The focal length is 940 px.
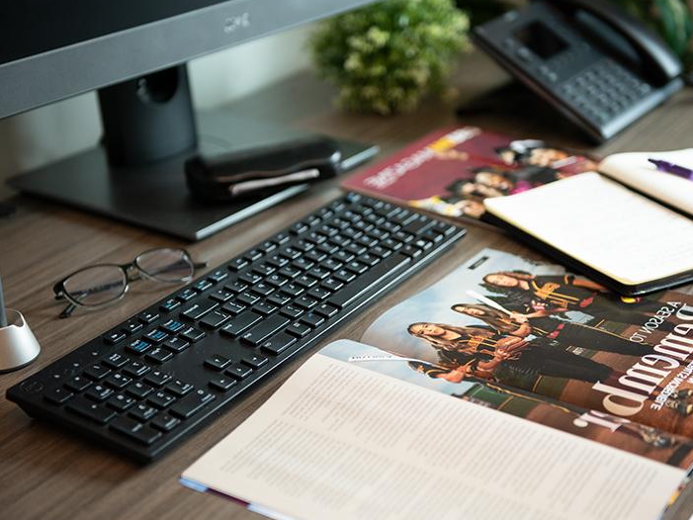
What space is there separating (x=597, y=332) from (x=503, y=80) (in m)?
0.74

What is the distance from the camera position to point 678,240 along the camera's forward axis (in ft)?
3.07

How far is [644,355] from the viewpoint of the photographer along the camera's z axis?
764 mm

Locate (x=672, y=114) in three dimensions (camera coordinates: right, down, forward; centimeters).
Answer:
(45, -20, 129)

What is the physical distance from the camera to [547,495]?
61 centimetres

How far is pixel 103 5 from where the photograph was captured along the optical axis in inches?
35.8

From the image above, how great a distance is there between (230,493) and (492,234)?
1.54ft

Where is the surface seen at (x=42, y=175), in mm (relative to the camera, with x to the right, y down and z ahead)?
(-364, -101, 1127)

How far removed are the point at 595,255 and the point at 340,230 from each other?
26 centimetres

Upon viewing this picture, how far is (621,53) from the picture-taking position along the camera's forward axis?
1338mm

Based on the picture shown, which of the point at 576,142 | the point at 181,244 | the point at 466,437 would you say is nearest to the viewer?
the point at 466,437

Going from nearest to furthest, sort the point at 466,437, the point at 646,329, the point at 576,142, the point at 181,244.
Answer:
the point at 466,437 → the point at 646,329 → the point at 181,244 → the point at 576,142

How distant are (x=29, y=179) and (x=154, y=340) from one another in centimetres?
43

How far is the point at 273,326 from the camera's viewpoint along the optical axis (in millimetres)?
796

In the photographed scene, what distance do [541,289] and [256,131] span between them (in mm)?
509

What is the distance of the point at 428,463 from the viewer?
0.65m

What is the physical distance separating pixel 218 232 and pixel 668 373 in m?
0.49

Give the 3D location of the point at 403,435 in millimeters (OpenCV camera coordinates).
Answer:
(41, 127, 677)

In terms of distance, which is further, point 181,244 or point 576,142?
point 576,142

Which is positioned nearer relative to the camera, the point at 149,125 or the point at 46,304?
the point at 46,304

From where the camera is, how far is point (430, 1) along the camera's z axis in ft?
4.46

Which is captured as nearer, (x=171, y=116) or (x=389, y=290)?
(x=389, y=290)

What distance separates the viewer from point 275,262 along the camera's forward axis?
35.4 inches
